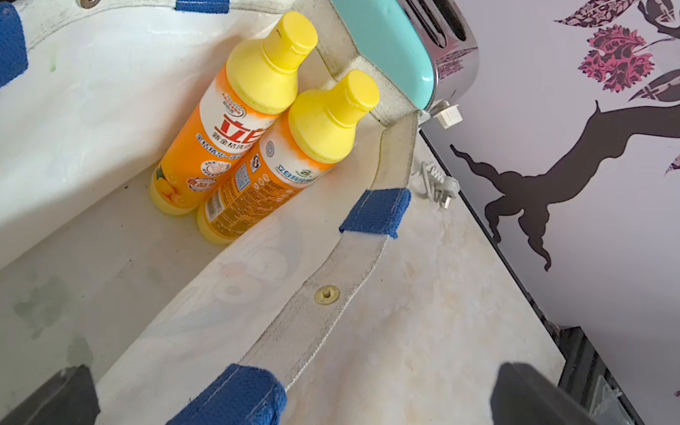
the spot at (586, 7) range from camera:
638 mm.
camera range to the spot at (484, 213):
860 mm.
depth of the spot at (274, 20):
300 mm.
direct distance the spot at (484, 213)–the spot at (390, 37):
471 mm.
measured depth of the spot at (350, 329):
521 mm.
